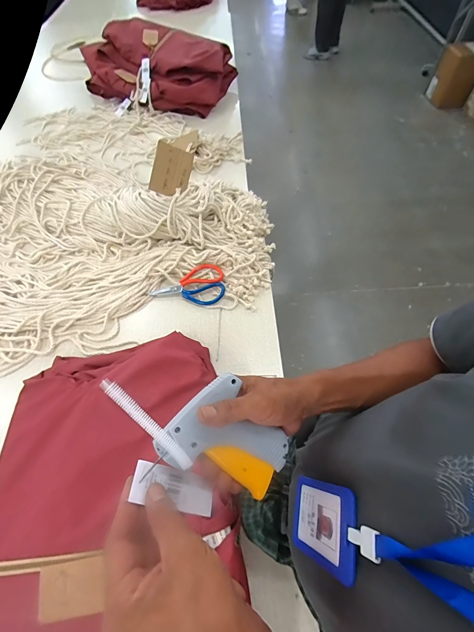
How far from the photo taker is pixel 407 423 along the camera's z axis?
22.1 centimetres

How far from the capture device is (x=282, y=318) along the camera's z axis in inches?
57.92

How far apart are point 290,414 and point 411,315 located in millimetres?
1526

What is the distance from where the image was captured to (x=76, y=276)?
0.717m

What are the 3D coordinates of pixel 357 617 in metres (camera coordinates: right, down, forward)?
(0.091, 0.229, 0.214)

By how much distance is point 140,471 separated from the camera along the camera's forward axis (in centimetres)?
24.7

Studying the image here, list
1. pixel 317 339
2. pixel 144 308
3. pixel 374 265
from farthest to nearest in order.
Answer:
pixel 374 265
pixel 317 339
pixel 144 308

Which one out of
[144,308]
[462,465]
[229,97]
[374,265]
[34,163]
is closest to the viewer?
[462,465]

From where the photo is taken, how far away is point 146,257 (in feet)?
2.360

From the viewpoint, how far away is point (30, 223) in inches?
31.65

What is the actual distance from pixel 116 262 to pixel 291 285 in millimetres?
1061

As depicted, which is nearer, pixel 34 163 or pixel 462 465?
pixel 462 465

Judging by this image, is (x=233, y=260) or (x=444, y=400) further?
(x=233, y=260)

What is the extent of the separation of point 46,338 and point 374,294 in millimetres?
1548

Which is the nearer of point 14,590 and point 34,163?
point 14,590

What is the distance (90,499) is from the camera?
406mm

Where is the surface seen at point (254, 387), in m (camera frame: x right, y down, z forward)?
(0.017, 0.070, 0.278)

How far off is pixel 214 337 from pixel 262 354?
0.377 ft

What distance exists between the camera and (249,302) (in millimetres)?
682

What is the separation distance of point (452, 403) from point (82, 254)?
32.96 inches

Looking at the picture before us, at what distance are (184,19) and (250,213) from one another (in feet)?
6.413

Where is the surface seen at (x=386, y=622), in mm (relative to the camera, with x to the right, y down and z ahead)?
(98, 201, 186)

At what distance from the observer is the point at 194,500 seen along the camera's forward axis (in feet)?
0.868
